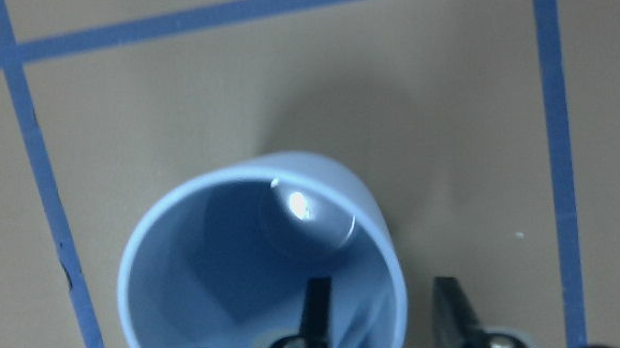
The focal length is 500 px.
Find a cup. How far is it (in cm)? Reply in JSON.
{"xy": [219, 261], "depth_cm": 19.6}
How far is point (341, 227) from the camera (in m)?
0.234
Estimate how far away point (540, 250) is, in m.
0.234
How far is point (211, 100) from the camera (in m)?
0.226
